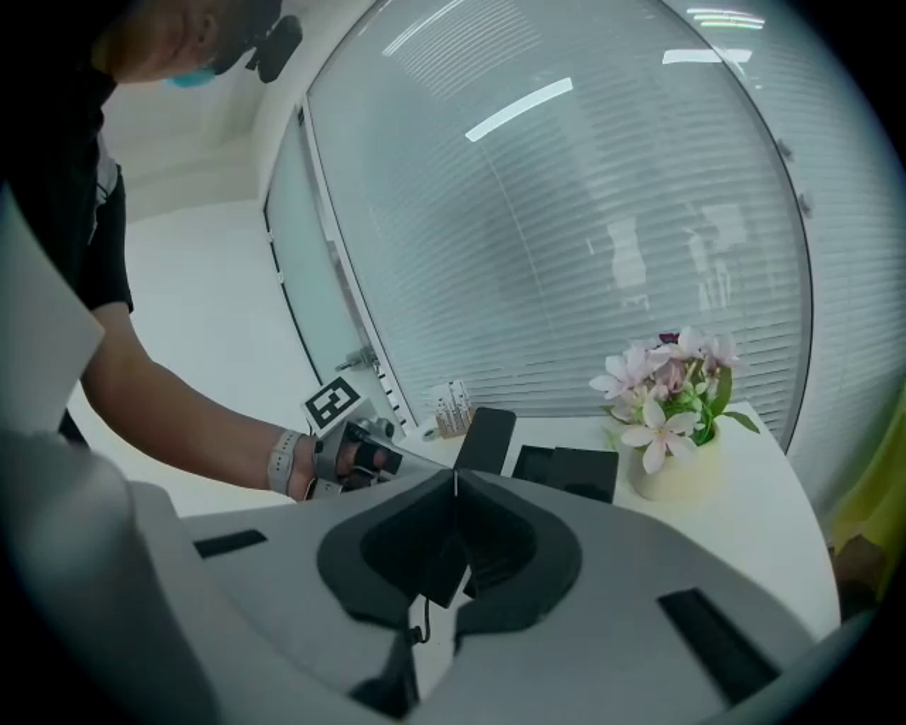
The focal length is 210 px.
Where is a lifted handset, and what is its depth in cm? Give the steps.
Pixel: (483, 442)
Endpoints: (465, 435), (506, 446)
Apparent span = sqrt((506 - 465)^2 + (446 - 435)^2) = 42 px
Actual span: about 4.4 cm
Depth = focal length * actual span / apparent span = 210 * 4.4 / 42 = 22.0 cm
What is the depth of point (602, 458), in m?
0.20
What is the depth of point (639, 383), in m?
0.18
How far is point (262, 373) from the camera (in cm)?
111.0
